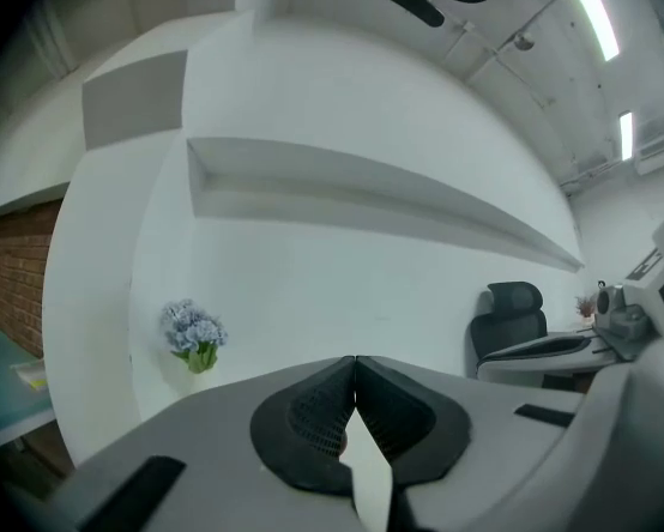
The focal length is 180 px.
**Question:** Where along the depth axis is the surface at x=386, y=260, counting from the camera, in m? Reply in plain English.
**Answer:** The camera is separated from the surface at x=386, y=260 by 0.587m.

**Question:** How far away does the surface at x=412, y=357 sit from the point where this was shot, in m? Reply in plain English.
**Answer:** From where the picture was taken, the surface at x=412, y=357 is about 0.533m away.

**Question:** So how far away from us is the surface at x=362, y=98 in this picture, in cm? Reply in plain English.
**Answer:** In camera coordinates, the surface at x=362, y=98 has a depth of 50.0cm.

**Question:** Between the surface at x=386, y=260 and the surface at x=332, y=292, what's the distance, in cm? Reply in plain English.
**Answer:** Between the surface at x=386, y=260 and the surface at x=332, y=292, the distance is 21.6cm.

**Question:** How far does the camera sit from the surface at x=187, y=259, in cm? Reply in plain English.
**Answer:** Along the camera's viewing axis, the surface at x=187, y=259 is 43.0cm out.

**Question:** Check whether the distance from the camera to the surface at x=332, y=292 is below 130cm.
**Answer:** Yep.

